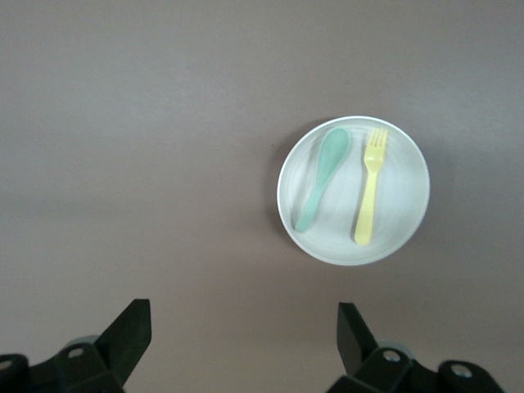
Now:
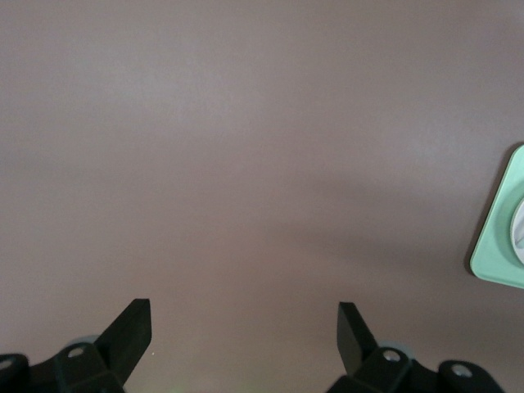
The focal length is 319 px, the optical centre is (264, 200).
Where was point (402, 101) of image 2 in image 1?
[471, 85]
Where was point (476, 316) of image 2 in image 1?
out of view
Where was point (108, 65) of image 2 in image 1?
[76, 99]
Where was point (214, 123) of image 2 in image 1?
[225, 152]
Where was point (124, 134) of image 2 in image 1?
[112, 185]
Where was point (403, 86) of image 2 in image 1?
[471, 64]
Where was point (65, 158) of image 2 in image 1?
[45, 226]
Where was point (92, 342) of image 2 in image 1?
on the gripper
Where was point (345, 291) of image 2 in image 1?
[421, 334]
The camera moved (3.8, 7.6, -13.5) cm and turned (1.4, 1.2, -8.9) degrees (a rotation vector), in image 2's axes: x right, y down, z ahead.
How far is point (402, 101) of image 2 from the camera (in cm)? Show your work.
Match in image 1: (471, 85)
Lens distortion: small
Without the rotation = (471, 85) rotated by (-1.4, -1.2, 8.9) degrees = (475, 127)
Shift in x = 475 - 402 = 73 px
Pixels from centre = 475 - 264 = 211 px
Depth = (focal length × move right - pixels from centre × move ahead) / shift = (319 × 3.8 - 211 × (-13.5)) / 73 = (1212.2 - (-2848.5)) / 73 = 4060.7 / 73 = 55.6 cm
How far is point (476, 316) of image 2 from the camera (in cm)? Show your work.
Match in image 1: out of view, so can't triangulate
Depth ≈ 63.2 cm
